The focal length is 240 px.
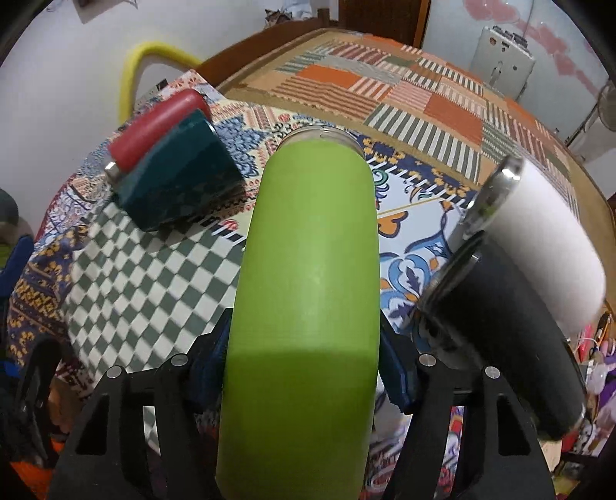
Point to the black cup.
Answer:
(500,331)

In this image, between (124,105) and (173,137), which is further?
(124,105)

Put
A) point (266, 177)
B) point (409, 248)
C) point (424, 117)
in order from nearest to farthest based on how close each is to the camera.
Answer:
point (266, 177)
point (409, 248)
point (424, 117)

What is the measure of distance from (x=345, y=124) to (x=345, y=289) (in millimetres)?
496

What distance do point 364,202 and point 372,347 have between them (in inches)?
2.59

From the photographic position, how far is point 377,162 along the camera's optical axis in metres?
0.195

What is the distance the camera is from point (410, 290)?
5.92 inches

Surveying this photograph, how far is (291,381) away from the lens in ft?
0.228

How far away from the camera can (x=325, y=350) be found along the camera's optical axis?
0.244 feet

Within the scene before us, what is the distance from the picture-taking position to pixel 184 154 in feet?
0.418

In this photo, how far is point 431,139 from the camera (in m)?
0.447

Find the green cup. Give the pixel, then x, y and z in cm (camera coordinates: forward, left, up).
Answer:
(308, 269), at (8.6, -0.3, -0.5)

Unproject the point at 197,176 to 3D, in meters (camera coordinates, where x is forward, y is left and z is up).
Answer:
(0.137, 0.067, 0.051)

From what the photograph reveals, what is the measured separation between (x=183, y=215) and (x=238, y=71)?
72.6cm

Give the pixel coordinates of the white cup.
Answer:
(546, 239)

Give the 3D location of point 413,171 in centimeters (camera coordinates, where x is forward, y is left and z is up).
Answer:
(18.9, -10.2, 7.6)

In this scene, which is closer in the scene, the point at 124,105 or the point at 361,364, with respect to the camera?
the point at 361,364

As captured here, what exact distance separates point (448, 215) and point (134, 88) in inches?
51.15

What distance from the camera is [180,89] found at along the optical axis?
1.463ft

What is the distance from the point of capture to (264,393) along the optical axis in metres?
0.069
